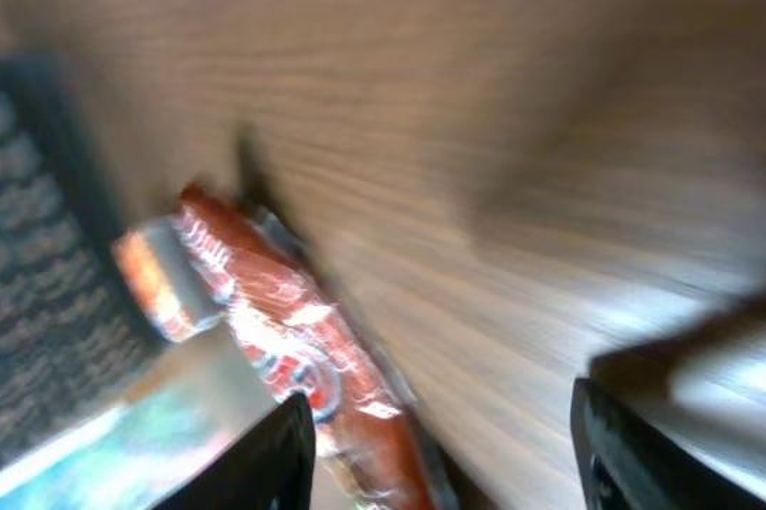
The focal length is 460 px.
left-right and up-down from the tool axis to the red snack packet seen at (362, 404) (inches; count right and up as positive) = -0.9, -1.9
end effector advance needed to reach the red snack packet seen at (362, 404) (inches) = 2.2
